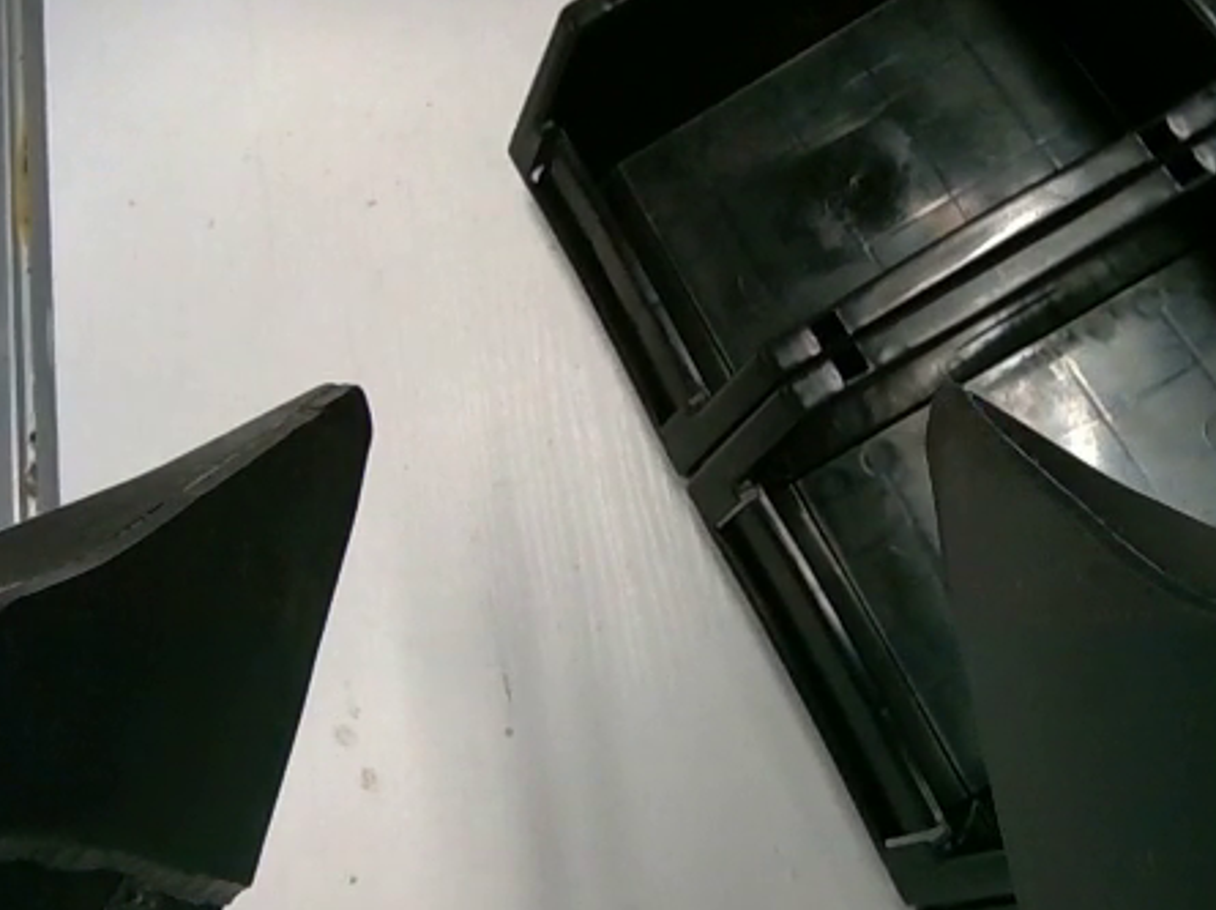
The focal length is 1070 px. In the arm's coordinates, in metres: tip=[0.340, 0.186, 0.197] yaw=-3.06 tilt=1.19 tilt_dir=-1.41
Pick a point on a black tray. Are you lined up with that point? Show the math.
Black tray: pixel (927, 124)
Spot straight below the gripper: (768, 514)
Error right in the image: about 0.048 m
Error up in the image: about 0.126 m
Image right, in the arm's axes = (cos(yaw), sin(yaw)) = (cos(-3.06), sin(-3.06)) = (-0.997, -0.082)
Image up, in the arm's axes = (-sin(yaw), cos(yaw)) = (0.082, -0.997)
Move = error right * image right + error up * image up = 0.048 * (-0.997, -0.082) + 0.126 * (0.082, -0.997) = (-0.038, -0.130) m
Goal = tip + move = (0.340, 0.186) + (-0.038, -0.130) = (0.302, 0.056) m
Distance to move = sqrt((-0.038)^2 + (-0.130)^2) = 0.135 m
Lined up (within 0.02 m)? 0.135 >= 0.02, so no
